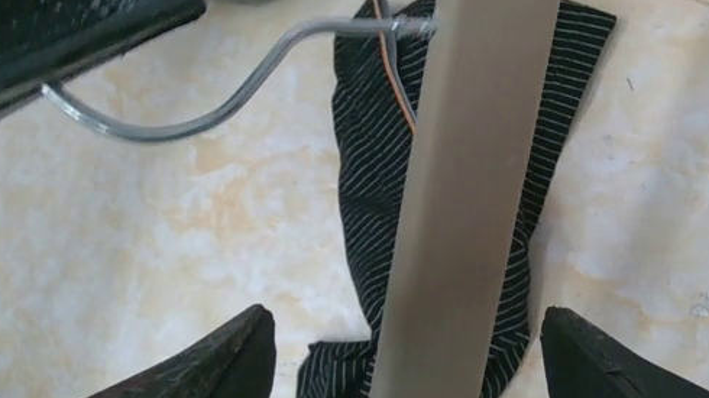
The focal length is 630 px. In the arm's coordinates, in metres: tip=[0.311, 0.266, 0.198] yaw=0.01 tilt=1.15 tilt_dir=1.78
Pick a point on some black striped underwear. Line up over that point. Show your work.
Black striped underwear: at (372, 119)
Spot straight below the gripper: (416, 318)
Gap right in the picture ~ -0.096 m
Gap up in the picture ~ 0.127 m
Picture right, in the arm's axes = (cos(yaw), sin(yaw)) = (cos(0.01), sin(0.01)) = (1.000, 0.010)
Picture up, in the arm's axes = (-sin(yaw), cos(yaw)) = (-0.010, 1.000)
Move = gap right * picture right + gap up * picture up = -0.096 * (1.000, 0.010) + 0.127 * (-0.010, 1.000) = (-0.097, 0.126) m
Target = tip + move = (0.311, 0.266) + (-0.097, 0.126) = (0.214, 0.392) m
Length of the move = sqrt((-0.097)**2 + 0.126**2) = 0.159 m
Lined up before the move (within 0.02 m)? 0.159 >= 0.02, so no
